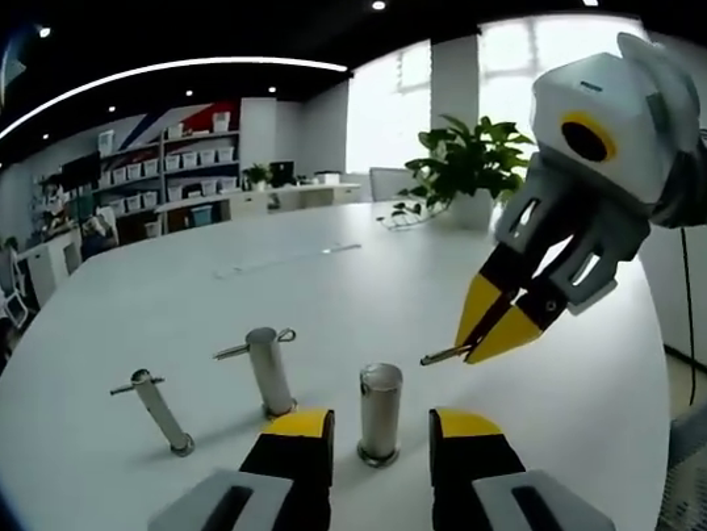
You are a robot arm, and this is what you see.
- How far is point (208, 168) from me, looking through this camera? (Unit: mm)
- 4336 mm.
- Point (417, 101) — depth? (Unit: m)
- 3.040 m.
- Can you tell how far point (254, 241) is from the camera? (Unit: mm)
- 639 mm.
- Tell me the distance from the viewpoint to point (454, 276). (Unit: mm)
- 411 mm.
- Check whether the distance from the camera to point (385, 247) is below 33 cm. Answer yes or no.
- No.
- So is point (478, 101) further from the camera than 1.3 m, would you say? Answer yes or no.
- Yes.
